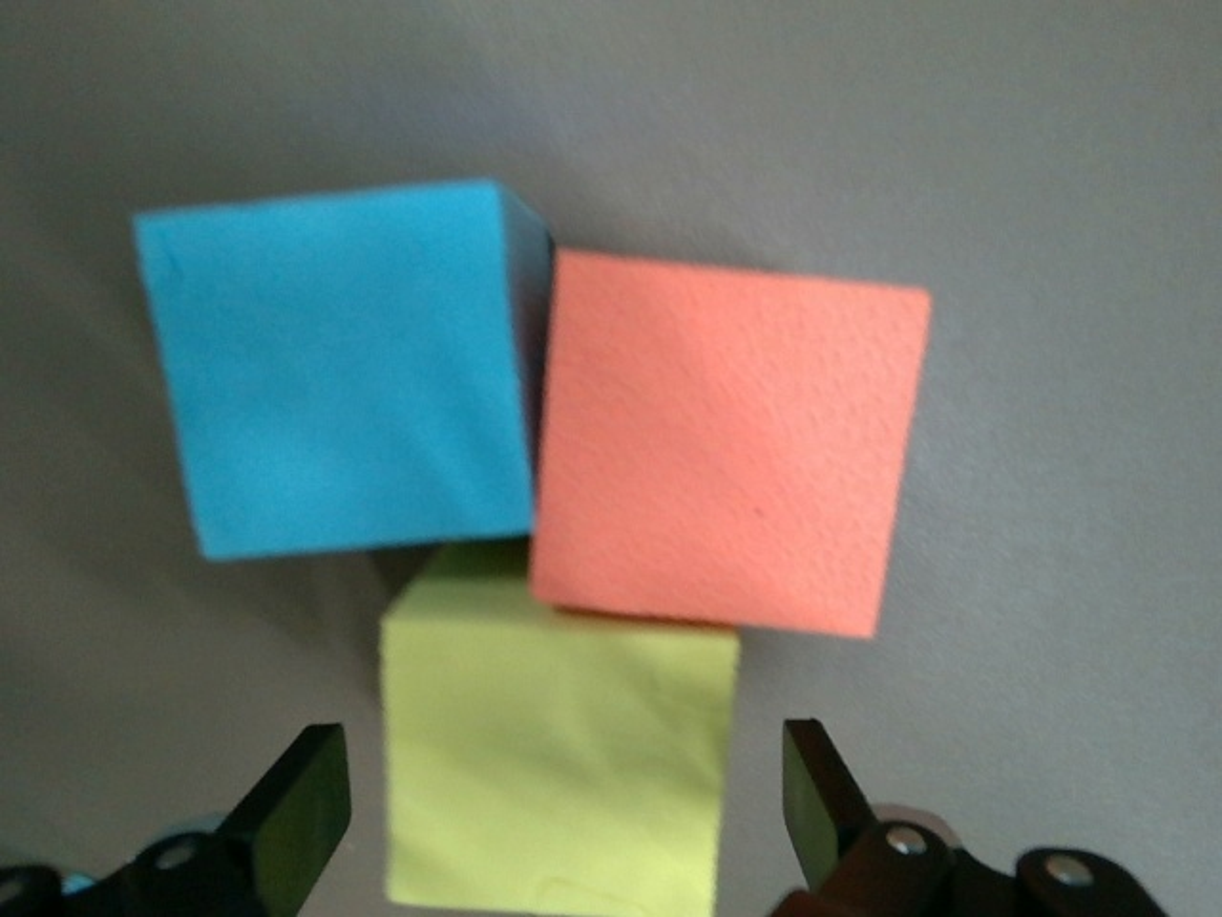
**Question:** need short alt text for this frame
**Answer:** Three colored cubes clustered on a gray surface, with dark gripper fingers at the bottom edge.

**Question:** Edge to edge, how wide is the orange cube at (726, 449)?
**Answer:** About 5.9 cm

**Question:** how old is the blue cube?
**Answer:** I can't tell its age from a photo.

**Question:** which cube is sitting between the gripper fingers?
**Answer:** The yellow-green cube is between the two fingers.

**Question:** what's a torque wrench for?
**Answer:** It tightens a bolt or nut to a set torque so it isn't over- or under-tightened.

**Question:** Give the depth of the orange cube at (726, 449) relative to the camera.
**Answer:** About 12.0 cm

